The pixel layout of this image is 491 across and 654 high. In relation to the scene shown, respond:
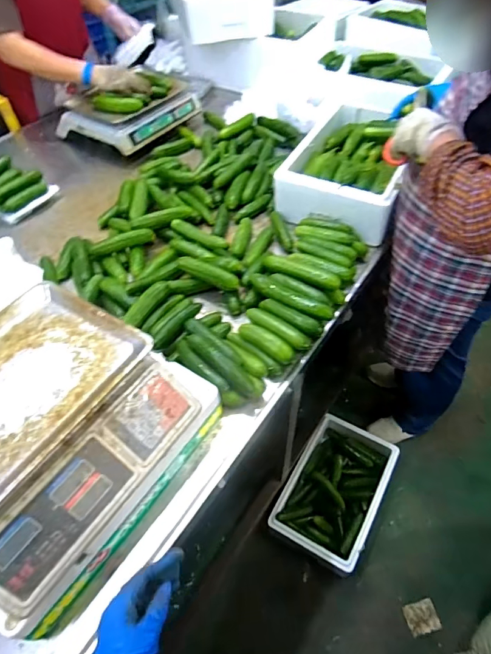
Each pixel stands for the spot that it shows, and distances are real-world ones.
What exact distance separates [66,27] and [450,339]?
1.519 metres

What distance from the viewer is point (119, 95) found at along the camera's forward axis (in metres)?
1.290

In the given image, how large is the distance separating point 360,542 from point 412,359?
595mm

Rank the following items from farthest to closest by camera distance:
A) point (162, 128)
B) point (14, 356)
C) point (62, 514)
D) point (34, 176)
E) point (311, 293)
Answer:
point (162, 128)
point (34, 176)
point (311, 293)
point (14, 356)
point (62, 514)

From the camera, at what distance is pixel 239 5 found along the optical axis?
1.406m

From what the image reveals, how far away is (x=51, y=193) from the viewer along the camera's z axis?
118.7 centimetres

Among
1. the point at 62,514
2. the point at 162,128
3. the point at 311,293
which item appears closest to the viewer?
the point at 62,514

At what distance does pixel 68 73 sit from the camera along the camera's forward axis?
52.14 inches

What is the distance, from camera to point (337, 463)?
141.0 cm

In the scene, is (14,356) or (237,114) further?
(237,114)

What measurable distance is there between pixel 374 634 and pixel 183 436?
1033 millimetres

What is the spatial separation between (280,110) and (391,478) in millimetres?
1246

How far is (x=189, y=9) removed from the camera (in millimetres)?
1377

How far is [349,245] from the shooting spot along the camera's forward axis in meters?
0.917

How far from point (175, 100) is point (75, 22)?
435 millimetres

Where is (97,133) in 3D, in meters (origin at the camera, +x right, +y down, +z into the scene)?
(-0.433, -0.571, 1.290)

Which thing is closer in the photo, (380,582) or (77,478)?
(77,478)

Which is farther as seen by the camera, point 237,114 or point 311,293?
point 237,114

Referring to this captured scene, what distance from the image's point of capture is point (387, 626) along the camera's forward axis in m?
1.190

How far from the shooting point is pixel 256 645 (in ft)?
3.835

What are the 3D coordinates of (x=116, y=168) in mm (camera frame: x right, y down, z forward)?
(-388, -481, 1323)

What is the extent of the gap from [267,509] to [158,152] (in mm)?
1180

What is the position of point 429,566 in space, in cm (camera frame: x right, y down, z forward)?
(59.3, 77.4, 129.8)
